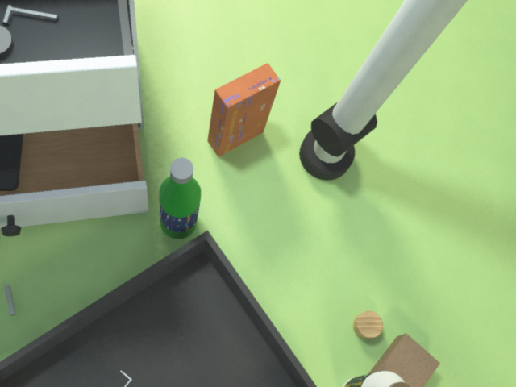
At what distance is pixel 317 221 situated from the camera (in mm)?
1040

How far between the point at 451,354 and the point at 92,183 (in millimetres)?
645

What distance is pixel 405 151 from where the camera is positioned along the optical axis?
111.1cm

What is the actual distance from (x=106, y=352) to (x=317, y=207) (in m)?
0.414

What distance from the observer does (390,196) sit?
107.6cm

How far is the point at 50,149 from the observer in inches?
39.72

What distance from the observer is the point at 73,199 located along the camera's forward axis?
0.887 meters

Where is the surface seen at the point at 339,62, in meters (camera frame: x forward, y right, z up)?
(1.156, 0.154, 0.247)

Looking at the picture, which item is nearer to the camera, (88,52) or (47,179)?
(88,52)

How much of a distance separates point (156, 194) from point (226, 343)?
0.269 metres

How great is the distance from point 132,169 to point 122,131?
0.235 feet

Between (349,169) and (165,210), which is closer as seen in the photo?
(165,210)

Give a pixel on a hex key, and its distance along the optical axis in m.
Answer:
(27, 14), 0.667 m

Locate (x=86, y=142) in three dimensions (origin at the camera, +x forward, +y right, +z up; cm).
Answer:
(102.2, -28.6, 8.5)

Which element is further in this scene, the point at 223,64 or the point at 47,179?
the point at 223,64

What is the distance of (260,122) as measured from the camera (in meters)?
1.026

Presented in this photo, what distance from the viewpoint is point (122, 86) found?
1.881ft

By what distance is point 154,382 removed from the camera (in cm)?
91.4
